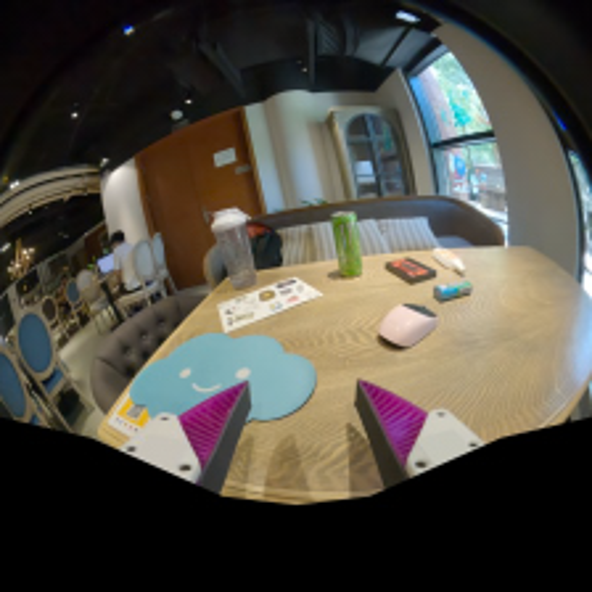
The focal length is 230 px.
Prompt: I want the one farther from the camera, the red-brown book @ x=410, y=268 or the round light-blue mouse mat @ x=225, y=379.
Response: the red-brown book

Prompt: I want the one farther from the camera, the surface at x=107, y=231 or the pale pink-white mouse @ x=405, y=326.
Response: the surface at x=107, y=231

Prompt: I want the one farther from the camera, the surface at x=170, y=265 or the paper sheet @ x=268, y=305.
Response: the surface at x=170, y=265

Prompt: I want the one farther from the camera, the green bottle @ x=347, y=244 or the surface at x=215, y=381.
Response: the green bottle @ x=347, y=244

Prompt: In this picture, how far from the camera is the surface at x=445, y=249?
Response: ~58.0 centimetres

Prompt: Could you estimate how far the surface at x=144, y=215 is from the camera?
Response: ~281.2 centimetres

